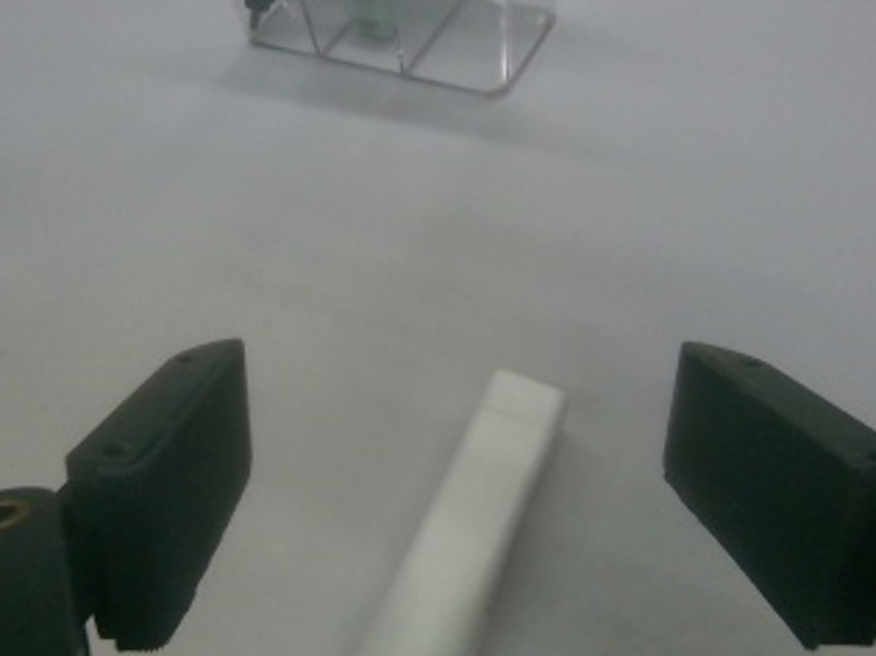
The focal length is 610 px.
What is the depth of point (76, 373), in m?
0.19
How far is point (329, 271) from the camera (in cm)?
20.1
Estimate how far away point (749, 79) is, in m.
0.22
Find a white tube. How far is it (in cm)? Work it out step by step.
Location: (426, 632)
Edge pixels: (425, 515), (508, 548)
Size in pixels = sqrt((508 - 425)**2 + (548 - 515)**2) = 89 px
Actual size ~ 1.9 cm
Distance = focal length * actual size / size in pixels = 610 * 1.9 / 89 = 13.0 cm
